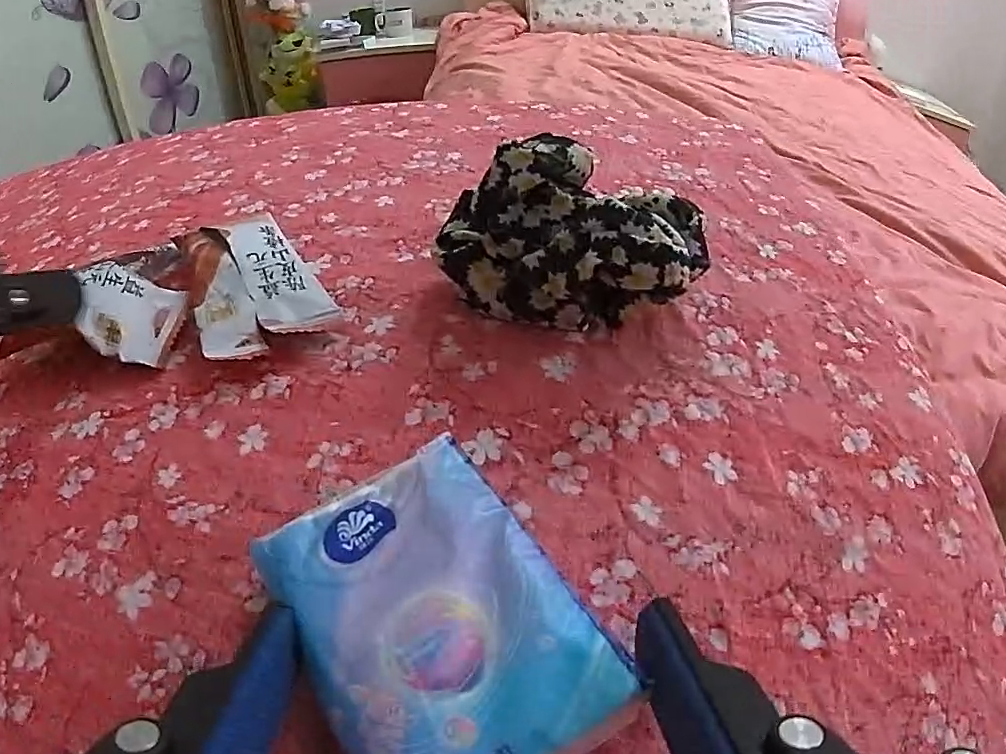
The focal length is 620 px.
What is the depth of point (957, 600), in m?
0.12
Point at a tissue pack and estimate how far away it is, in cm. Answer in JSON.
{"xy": [461, 671], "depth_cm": 10.5}
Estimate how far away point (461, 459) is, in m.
0.14
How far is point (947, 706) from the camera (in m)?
0.11
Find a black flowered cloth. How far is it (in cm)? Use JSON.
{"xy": [533, 247], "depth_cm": 16.5}
